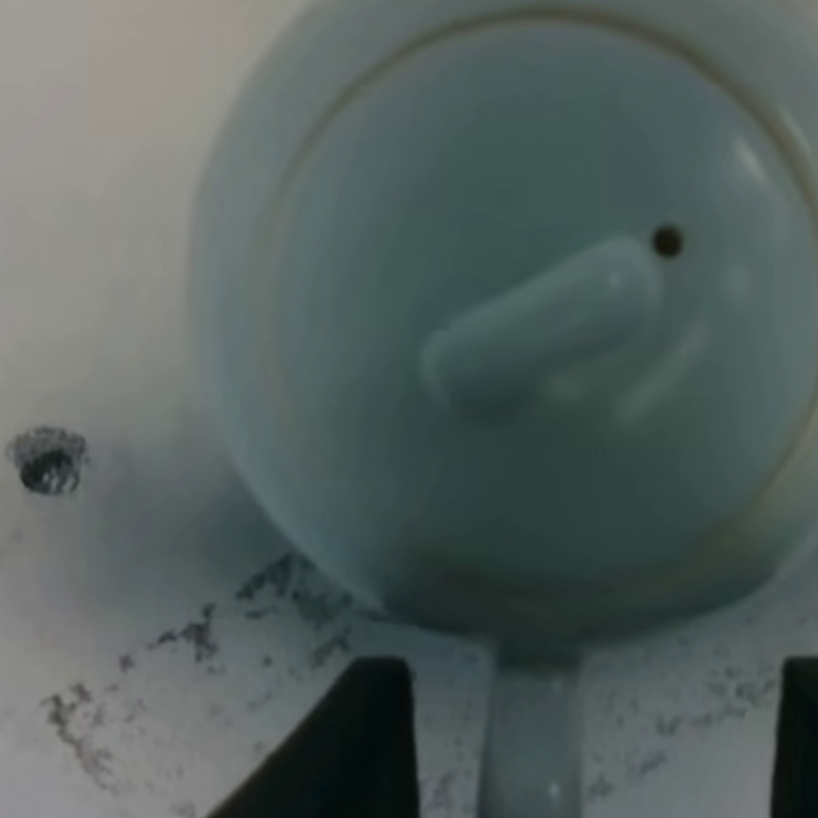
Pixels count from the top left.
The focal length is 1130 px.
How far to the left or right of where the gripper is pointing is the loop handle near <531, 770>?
0.010 m to the left
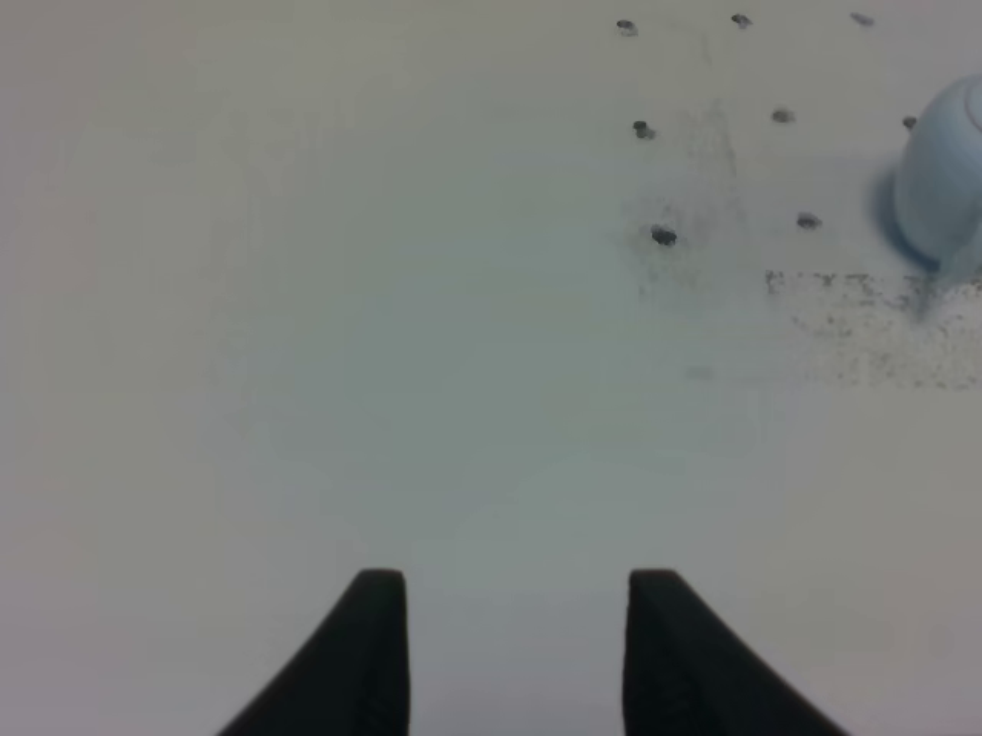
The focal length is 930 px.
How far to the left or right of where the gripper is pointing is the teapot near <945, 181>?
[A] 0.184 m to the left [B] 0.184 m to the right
[B] 0.184 m to the right
